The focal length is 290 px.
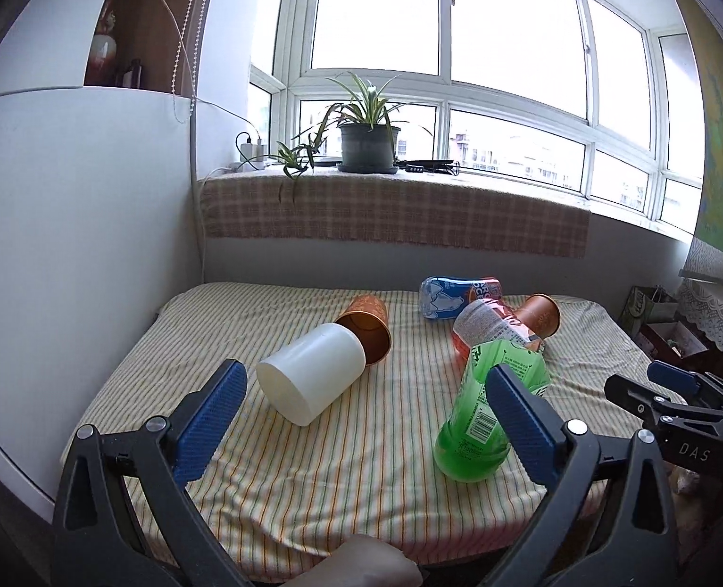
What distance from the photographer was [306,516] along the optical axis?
17.0 cm

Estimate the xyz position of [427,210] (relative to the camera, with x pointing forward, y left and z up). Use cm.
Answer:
(54.7, -13.1, 16.2)

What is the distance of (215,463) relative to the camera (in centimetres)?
19.9

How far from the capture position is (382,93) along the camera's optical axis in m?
1.028

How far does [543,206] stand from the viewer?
1.731 ft

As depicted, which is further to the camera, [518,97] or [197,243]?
[518,97]

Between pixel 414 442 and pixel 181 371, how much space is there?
0.899ft

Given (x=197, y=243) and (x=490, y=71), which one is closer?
(x=197, y=243)

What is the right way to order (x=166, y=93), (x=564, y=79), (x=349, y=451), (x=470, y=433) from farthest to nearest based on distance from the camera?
1. (x=564, y=79)
2. (x=166, y=93)
3. (x=349, y=451)
4. (x=470, y=433)

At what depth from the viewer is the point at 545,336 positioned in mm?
354

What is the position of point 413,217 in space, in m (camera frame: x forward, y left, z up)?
(0.554, -0.103, 0.150)

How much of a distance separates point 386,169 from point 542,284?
0.459 m

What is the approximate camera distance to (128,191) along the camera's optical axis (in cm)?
34.2

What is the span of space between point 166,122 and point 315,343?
509 millimetres

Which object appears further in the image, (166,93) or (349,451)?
(166,93)

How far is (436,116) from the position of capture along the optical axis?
43.18 inches

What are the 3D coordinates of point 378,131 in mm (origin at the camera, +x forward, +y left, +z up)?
(567, -37, 354)

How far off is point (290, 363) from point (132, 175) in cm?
42.1

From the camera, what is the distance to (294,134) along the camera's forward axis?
3.689 ft

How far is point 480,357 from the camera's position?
190 mm

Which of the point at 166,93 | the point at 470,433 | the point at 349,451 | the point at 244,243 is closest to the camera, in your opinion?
the point at 470,433

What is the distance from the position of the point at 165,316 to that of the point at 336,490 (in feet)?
1.243

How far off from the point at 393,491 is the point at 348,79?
4.432 ft
